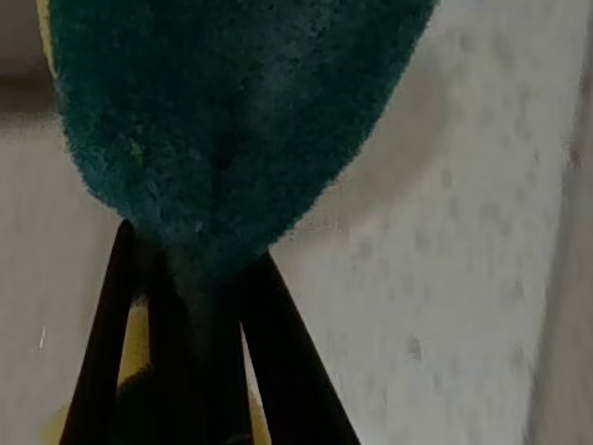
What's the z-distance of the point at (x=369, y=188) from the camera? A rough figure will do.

Approximately 18 centimetres.

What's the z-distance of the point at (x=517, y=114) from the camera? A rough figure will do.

Approximately 19 centimetres.

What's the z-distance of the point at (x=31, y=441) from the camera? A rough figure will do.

Approximately 17 centimetres.

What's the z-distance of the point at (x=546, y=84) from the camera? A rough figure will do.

Approximately 19 centimetres.

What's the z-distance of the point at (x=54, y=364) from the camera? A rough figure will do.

Approximately 17 centimetres.

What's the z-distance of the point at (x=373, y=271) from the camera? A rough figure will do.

Approximately 18 centimetres.

